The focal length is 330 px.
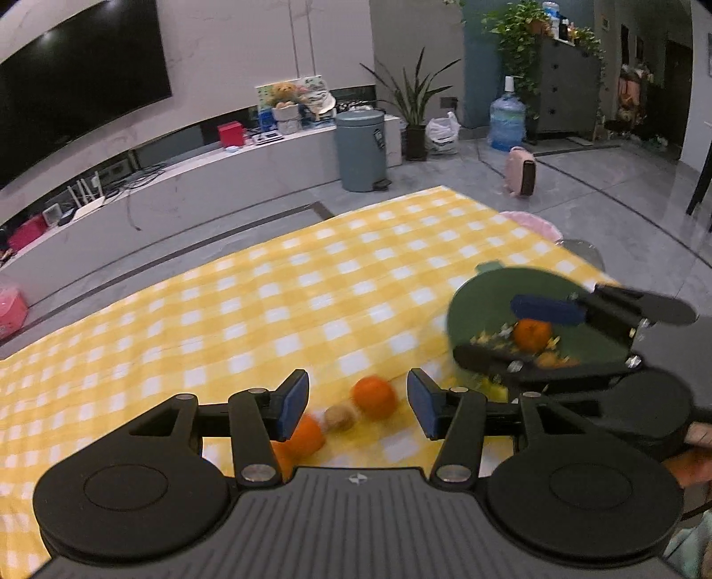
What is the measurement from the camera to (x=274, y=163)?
157.7cm

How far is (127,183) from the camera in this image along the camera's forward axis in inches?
55.43

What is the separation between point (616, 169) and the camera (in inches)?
78.68

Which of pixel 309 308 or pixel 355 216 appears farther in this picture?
pixel 355 216

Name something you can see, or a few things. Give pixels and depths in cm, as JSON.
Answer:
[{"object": "green bowl", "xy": [480, 290], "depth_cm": 34.5}]

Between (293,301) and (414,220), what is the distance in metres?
0.279

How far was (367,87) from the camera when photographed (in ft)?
5.868

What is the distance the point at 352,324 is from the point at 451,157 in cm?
198.9

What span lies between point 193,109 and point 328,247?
1520 millimetres

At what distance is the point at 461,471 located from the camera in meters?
0.062

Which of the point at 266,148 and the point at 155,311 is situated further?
the point at 266,148

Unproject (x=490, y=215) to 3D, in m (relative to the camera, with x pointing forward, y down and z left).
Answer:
(0.591, -0.159, -0.252)

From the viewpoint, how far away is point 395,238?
0.554 metres

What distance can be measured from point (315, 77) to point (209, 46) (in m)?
0.645

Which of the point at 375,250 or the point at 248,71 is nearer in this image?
the point at 375,250

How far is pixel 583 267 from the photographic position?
1.491 feet

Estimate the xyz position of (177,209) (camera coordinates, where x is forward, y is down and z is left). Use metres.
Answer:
(1.458, -0.449, 0.913)

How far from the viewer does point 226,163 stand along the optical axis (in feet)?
4.777
